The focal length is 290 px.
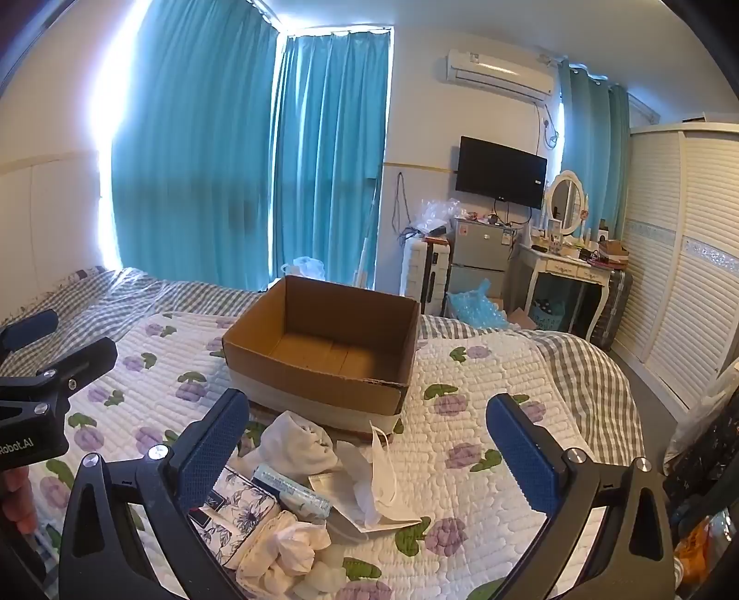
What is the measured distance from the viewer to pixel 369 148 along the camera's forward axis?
79.35 inches

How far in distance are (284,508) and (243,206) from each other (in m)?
2.02

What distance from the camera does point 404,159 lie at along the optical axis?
76.55 inches

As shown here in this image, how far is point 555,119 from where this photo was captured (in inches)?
62.74

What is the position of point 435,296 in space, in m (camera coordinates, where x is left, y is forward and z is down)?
(-0.447, 1.886, -0.095)

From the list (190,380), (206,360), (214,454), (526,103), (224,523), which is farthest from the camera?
(526,103)

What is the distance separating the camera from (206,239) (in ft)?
4.83

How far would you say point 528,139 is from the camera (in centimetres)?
169.9

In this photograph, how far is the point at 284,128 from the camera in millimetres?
1931

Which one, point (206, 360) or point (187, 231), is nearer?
point (206, 360)

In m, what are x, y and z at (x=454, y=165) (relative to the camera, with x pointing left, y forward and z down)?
(-0.646, 1.894, -1.092)

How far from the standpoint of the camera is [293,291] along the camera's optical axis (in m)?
0.46

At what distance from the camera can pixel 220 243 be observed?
5.294 ft

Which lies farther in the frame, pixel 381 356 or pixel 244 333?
pixel 381 356

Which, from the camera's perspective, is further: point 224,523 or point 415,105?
point 415,105

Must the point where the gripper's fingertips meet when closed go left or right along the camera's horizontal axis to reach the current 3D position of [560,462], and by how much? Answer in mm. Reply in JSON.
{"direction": "right", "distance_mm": 52}

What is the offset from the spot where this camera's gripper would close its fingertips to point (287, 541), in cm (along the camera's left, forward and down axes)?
(6.2, 2.4, 13.5)

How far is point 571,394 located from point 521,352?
0.384ft

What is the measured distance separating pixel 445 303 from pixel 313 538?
181.1 cm

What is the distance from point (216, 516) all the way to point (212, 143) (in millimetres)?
1799

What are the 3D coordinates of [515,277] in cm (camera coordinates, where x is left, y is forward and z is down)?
(-110.1, 193.9, -24.5)

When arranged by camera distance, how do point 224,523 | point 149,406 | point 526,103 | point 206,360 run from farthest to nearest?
point 526,103 > point 206,360 > point 149,406 > point 224,523

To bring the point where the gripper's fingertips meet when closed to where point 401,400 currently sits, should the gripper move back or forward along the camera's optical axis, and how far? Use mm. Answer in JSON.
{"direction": "forward", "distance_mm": 162}

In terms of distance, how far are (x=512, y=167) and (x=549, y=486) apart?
2307mm

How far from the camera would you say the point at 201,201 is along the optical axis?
4.418ft

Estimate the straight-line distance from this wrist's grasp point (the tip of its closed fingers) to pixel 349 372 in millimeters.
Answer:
315

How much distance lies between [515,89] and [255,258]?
98.21 inches
